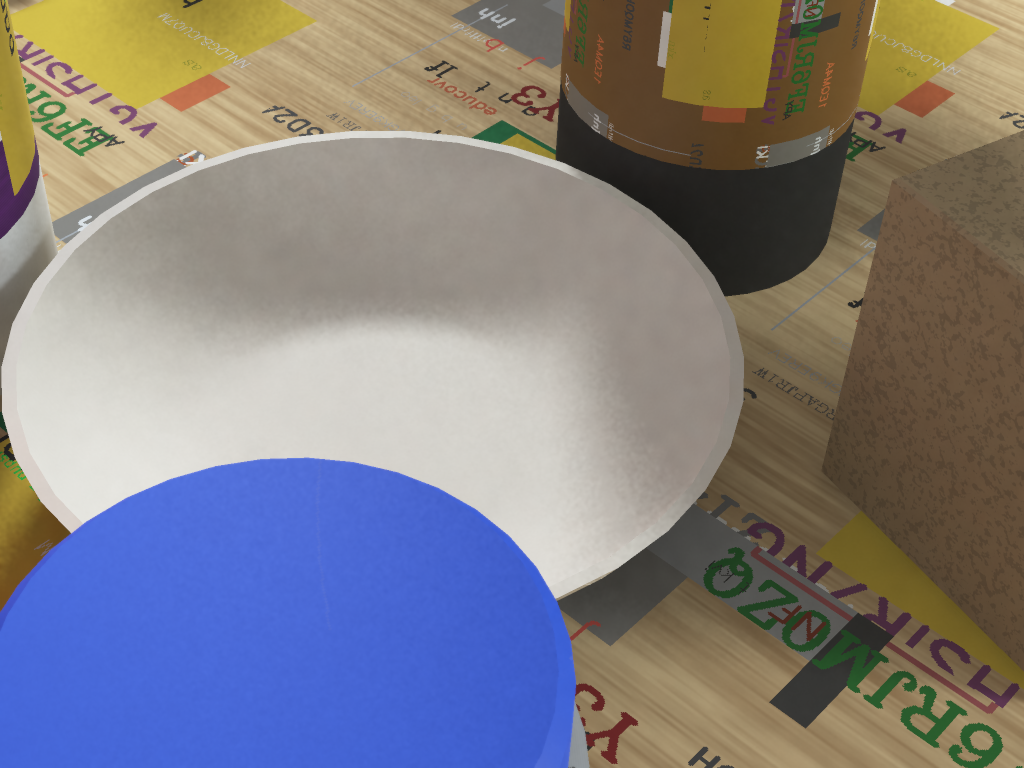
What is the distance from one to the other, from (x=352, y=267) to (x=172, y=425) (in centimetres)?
6.5

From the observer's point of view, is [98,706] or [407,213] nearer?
[98,706]

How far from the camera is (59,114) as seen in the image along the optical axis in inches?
18.19

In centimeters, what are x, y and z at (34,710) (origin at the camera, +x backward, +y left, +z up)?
(-16.8, 5.0, -3.4)

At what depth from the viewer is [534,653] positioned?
0.176 m

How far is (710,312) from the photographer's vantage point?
36.1cm

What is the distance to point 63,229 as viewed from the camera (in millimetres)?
424

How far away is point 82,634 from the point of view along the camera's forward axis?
17.5 cm

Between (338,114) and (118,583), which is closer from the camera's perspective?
(118,583)

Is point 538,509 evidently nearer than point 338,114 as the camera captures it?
Yes

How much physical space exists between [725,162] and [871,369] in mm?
72

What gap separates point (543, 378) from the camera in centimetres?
38.3

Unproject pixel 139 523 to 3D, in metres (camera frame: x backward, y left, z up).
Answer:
(-0.187, 0.043, -0.016)

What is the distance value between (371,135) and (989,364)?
170 mm

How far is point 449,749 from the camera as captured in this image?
0.546ft

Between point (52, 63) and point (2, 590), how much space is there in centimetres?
20.3

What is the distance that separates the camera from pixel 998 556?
1.062 feet
